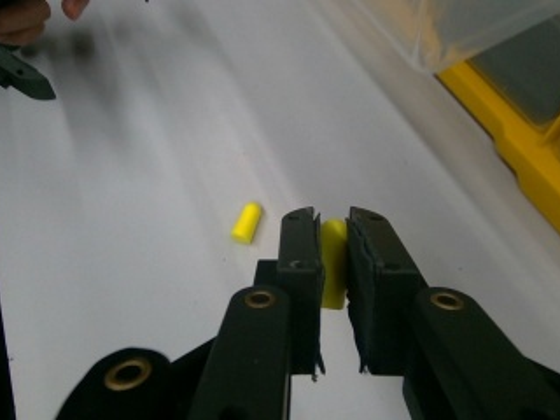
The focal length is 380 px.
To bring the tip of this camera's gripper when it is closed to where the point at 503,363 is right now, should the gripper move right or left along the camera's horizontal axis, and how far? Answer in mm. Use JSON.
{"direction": "right", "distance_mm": 18}

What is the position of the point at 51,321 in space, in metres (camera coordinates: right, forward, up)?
(-0.133, 0.225, -0.065)

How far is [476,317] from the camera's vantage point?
6.0cm

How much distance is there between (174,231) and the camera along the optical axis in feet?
0.78

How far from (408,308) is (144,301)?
18.7 centimetres

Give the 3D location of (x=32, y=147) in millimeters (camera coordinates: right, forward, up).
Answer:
(-183, 287, 46)

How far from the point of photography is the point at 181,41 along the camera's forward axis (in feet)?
1.03

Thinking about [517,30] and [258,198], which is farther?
[258,198]

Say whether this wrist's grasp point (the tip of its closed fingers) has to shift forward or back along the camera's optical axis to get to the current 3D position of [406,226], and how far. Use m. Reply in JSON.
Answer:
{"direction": "forward", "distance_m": 0.105}

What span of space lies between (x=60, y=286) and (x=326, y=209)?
16.8cm

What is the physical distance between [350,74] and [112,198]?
7.32 inches

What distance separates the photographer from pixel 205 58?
0.30 metres

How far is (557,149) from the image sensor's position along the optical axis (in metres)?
0.19

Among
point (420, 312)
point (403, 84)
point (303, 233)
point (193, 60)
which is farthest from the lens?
point (193, 60)

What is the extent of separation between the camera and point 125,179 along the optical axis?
262 millimetres

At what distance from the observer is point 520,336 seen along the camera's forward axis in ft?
0.60

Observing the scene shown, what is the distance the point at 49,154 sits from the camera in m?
0.28

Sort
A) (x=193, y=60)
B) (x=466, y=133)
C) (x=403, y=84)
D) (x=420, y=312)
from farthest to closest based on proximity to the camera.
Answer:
(x=193, y=60) > (x=403, y=84) > (x=466, y=133) > (x=420, y=312)

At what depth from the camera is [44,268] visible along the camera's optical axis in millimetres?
241

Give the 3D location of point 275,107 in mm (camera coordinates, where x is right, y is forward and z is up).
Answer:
(-3, 269, 72)

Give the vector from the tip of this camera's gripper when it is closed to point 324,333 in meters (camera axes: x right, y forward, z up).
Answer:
(0.011, 0.087, -0.058)

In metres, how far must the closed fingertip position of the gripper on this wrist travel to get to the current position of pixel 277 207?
0.12

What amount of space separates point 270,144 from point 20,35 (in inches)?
7.79

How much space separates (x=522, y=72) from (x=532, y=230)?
85mm

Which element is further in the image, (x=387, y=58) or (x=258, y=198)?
(x=387, y=58)

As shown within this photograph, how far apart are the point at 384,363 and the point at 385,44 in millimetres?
263

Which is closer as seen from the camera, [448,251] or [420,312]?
[420,312]
